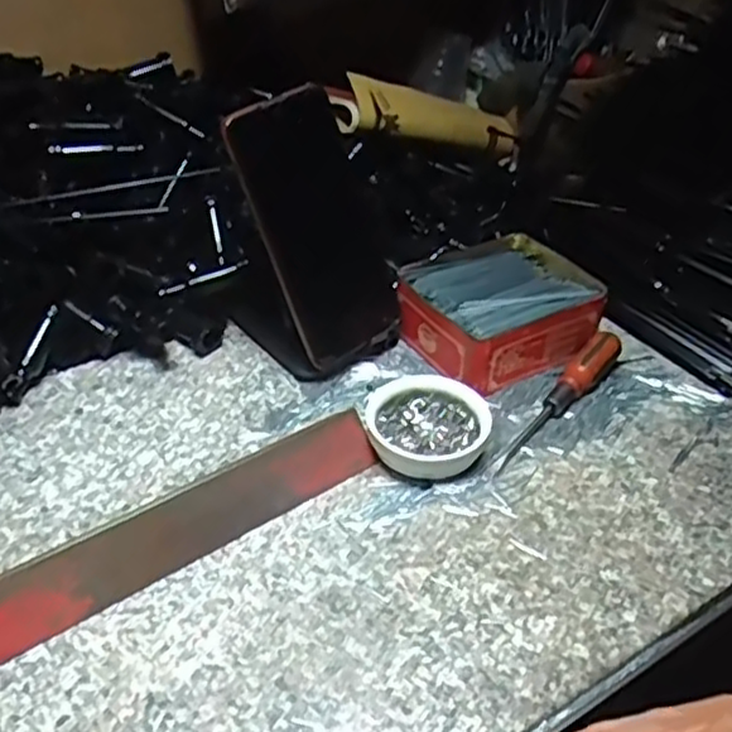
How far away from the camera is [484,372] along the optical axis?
1.687 ft

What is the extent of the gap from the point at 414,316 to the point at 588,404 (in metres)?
0.131

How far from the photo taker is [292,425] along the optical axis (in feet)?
1.613

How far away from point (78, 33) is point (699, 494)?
588 millimetres

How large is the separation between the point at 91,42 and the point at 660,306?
20.09 inches

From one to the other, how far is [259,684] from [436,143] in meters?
0.533

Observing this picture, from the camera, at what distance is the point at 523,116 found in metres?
0.788

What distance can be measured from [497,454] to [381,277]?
152 mm

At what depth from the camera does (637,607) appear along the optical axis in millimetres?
394

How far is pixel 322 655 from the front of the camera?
0.367m

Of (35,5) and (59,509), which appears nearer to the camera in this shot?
(59,509)

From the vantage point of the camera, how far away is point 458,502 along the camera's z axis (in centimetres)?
44.5

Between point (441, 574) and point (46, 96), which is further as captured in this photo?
point (46, 96)

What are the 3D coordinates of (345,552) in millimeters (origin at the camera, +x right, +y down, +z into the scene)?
(-11, 99, 416)

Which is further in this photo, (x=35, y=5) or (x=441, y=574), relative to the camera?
(x=35, y=5)

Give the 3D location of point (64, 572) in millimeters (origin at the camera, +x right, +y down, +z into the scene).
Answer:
(-146, 100, 379)

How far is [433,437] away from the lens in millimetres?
476

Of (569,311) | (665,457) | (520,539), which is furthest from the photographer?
(569,311)

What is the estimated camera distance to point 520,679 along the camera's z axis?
0.360m

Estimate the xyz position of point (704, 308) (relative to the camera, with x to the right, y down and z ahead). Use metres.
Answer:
(0.243, -0.041, 0.563)

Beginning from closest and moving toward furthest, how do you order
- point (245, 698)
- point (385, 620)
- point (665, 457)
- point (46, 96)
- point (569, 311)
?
point (245, 698)
point (385, 620)
point (665, 457)
point (569, 311)
point (46, 96)

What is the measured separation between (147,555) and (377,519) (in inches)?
4.88

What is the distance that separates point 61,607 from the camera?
375 mm
